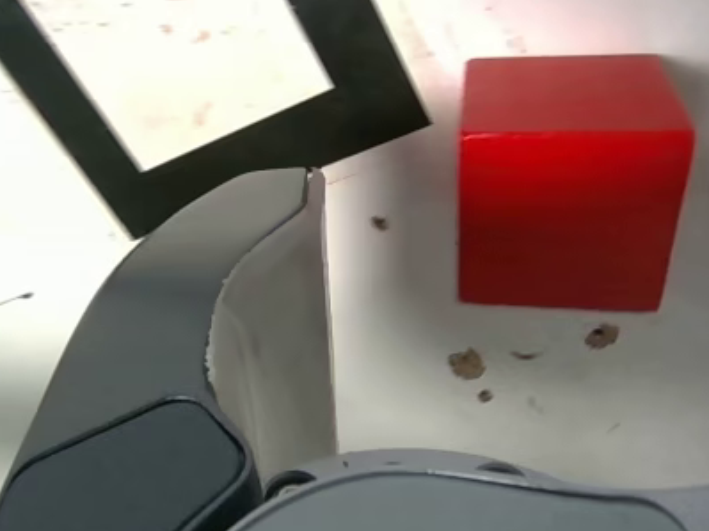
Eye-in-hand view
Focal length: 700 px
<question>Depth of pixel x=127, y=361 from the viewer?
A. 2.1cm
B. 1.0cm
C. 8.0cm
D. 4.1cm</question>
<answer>C</answer>
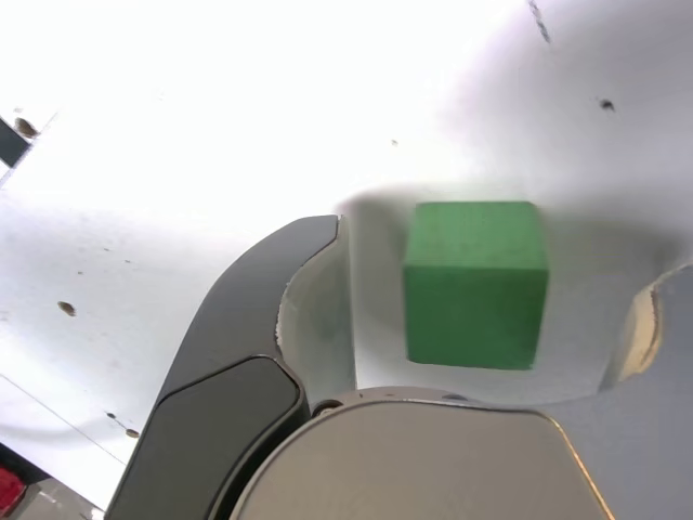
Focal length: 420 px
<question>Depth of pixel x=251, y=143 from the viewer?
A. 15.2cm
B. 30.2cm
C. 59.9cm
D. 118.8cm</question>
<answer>A</answer>
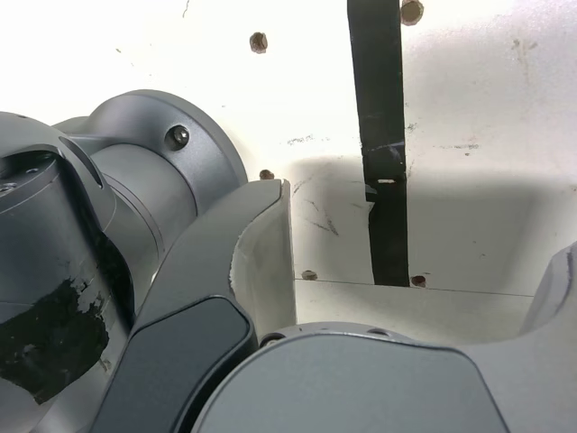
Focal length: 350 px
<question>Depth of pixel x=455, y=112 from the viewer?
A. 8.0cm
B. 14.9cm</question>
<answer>B</answer>
